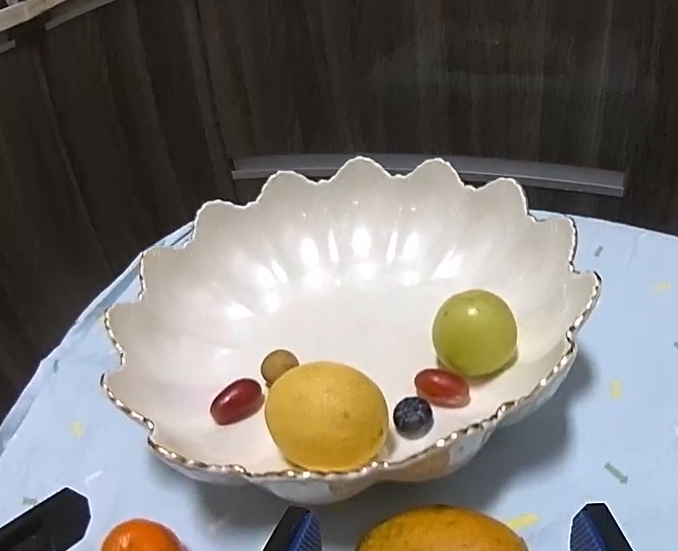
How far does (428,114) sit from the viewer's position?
673mm

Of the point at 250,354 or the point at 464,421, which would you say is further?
the point at 250,354

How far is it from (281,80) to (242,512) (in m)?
0.61

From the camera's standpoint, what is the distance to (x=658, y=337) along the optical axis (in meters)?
0.30

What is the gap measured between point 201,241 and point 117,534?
219 millimetres

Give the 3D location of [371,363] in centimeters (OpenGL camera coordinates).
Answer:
(1.9, -5.4, -31.8)

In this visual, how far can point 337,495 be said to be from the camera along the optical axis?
20.8cm

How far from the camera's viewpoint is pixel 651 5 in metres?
0.48

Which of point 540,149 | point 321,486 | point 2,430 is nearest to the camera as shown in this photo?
point 321,486

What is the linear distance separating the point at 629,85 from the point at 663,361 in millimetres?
421

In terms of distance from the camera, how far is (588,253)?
15.11 inches

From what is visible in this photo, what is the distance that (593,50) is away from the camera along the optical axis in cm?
54.1

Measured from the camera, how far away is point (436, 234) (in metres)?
0.38

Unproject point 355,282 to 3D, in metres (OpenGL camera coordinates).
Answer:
(0.012, -0.005, -0.388)

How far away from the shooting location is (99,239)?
1.04 m

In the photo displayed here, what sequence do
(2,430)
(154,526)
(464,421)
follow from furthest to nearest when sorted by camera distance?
(2,430) > (464,421) > (154,526)

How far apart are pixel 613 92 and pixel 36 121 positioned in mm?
942

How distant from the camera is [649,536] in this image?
0.19 metres

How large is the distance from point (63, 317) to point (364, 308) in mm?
838

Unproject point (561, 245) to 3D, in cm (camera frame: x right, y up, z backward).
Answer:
(13.2, 2.1, -29.6)

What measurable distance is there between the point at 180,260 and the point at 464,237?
0.663 feet

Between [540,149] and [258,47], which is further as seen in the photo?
[258,47]
